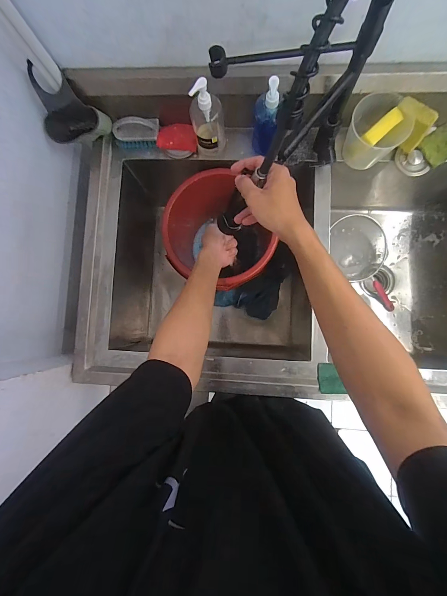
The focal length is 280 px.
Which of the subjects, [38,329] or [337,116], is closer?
[337,116]

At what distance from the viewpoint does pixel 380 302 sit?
953 millimetres

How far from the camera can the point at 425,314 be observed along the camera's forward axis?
3.180 ft

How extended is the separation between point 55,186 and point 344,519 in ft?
2.884

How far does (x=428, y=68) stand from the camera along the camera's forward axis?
0.559 meters

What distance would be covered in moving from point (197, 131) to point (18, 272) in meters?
0.536

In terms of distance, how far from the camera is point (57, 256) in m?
0.773

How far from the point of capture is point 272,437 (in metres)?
0.434

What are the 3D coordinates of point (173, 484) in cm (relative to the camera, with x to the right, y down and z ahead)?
(-4.6, 17.0, 25.9)

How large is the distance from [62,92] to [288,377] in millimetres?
834

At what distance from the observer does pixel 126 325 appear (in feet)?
2.696

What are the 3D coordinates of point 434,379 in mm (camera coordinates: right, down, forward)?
(491, 190, 661)

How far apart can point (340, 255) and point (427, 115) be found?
464mm

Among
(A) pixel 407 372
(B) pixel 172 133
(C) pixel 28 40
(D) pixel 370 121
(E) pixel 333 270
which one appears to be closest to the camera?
(A) pixel 407 372

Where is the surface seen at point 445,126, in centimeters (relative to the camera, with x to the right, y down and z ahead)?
(52.6, -40.6, 67.1)

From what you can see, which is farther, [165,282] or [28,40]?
[165,282]

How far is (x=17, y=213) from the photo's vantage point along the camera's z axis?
640mm

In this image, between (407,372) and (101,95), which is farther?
(101,95)

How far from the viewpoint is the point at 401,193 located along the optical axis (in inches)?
36.65

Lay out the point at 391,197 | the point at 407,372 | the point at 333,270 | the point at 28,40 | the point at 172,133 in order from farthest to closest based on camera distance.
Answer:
1. the point at 391,197
2. the point at 172,133
3. the point at 28,40
4. the point at 333,270
5. the point at 407,372

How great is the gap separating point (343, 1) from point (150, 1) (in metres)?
0.431

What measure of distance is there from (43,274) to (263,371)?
1.998 ft

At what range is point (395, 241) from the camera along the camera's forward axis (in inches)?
38.98
